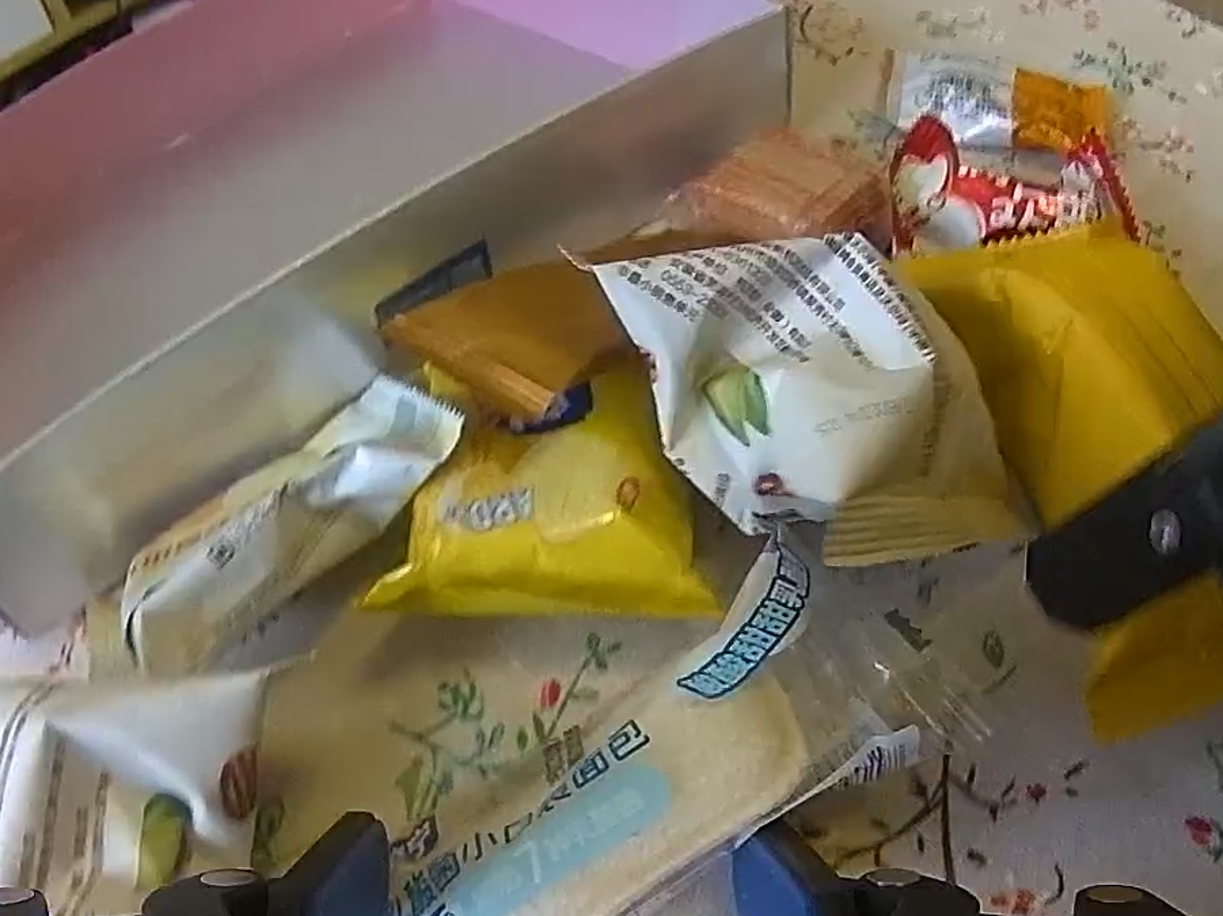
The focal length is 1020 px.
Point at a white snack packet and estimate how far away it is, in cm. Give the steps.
Position in the image: (295, 517)
Endpoints: (125, 643), (444, 403)
Size in the image = sqrt((444 - 125)^2 + (643 - 403)^2) = 399 px
True size ≈ 7.2 cm
Distance from the camera = focal length * true size / size in the image = 1020 * 7.2 / 399 = 18.4 cm
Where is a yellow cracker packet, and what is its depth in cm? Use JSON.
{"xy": [1094, 352], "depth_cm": 16.0}
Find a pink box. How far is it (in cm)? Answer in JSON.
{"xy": [122, 297], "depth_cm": 28.1}
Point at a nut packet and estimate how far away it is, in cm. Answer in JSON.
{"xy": [816, 388], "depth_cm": 15.4}
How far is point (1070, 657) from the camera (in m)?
0.175
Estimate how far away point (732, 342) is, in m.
0.161
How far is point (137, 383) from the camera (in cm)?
19.2
